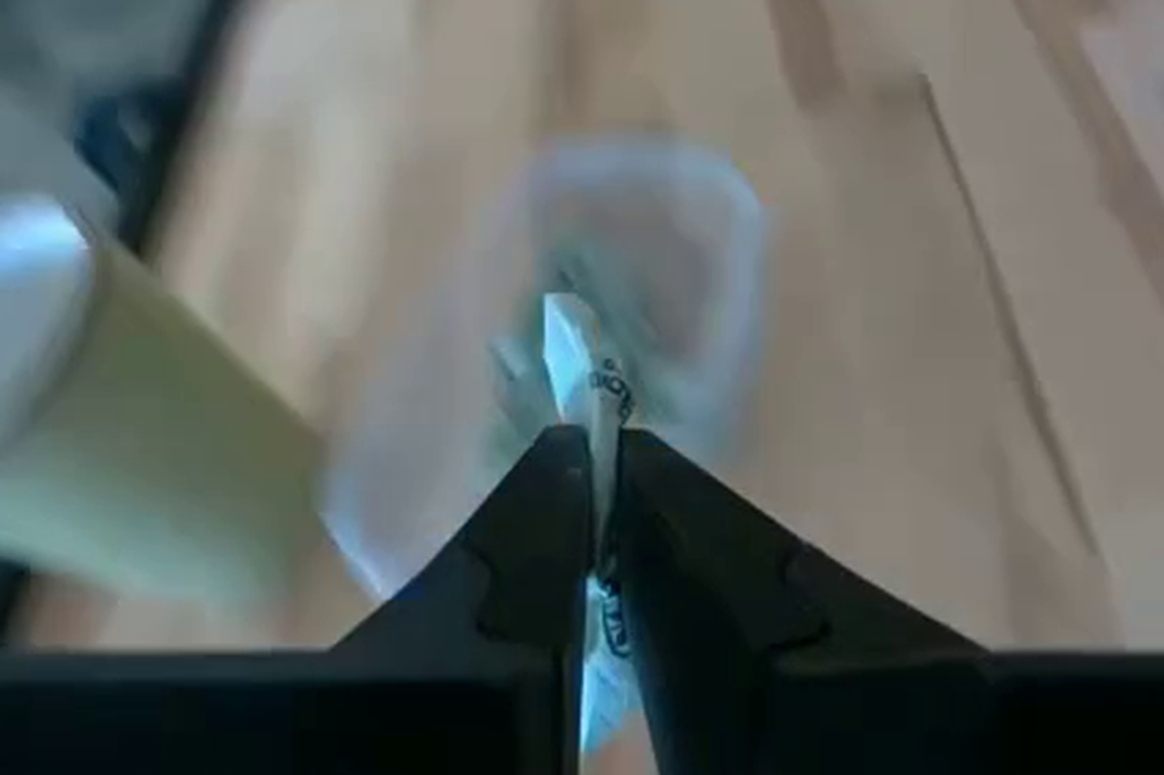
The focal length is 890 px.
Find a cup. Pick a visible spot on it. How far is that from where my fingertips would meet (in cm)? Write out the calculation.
Where the fingertips would meet: at (602, 467), depth ≈ 11.0 cm
Cup: at (47, 425), depth ≈ 21.8 cm
Ahead = object depth − fingertip depth = 21.8 − 11.0 = 10.8 cm
Right of the fingertips ≈ -12.7 cm
Down from the fingertips ≈ 0.9 cm
Distance = √(ahead² + right² + down²) = √(10.8² + (-12.7)² + 0.9²) = 16.7 cm
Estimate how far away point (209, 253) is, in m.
0.429
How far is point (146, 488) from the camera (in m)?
0.248
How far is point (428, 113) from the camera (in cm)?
41.0
